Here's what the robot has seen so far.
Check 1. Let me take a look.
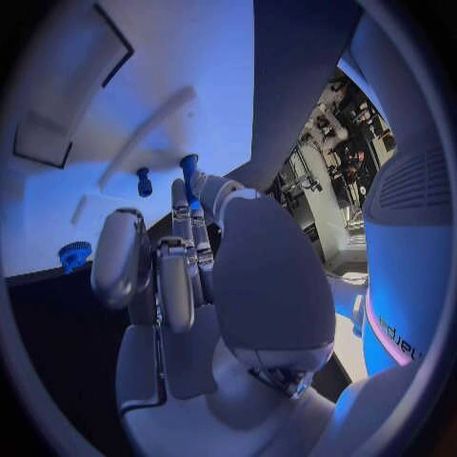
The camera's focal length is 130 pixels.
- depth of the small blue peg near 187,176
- ~12.0 cm.
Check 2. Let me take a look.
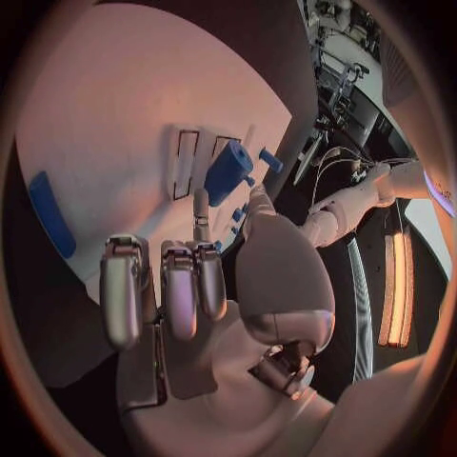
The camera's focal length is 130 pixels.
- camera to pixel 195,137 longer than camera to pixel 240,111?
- Nope.
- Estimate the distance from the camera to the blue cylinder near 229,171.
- ~11.4 cm.
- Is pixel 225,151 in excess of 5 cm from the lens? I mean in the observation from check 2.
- Yep.
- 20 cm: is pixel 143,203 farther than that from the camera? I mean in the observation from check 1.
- Nope.
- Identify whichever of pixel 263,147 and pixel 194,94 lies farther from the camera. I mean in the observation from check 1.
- Pixel 263,147.
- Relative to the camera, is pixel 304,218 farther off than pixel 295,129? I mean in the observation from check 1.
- Yep.
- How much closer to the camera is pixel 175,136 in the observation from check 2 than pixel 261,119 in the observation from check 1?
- 4.5 cm.
